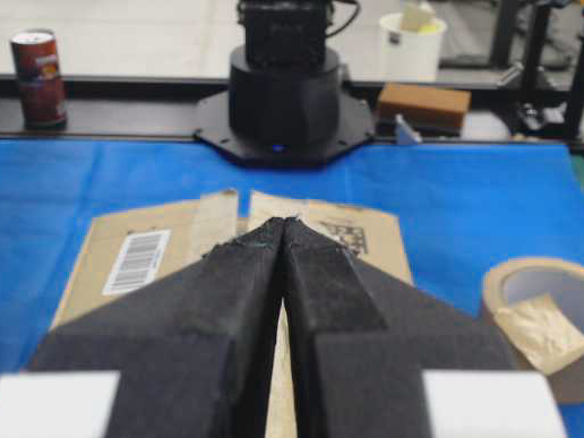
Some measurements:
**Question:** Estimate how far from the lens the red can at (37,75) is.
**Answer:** 813 mm

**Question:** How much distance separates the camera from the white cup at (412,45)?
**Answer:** 2371 mm

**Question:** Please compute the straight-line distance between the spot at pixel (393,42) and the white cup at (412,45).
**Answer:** 65 mm

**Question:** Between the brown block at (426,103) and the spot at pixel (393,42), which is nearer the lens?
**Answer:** the brown block at (426,103)

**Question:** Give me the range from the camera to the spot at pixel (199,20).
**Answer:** 3062 mm

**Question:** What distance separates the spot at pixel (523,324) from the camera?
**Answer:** 494 mm

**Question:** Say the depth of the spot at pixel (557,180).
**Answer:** 759 mm

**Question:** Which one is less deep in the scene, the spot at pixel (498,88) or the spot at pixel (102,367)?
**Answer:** the spot at pixel (102,367)

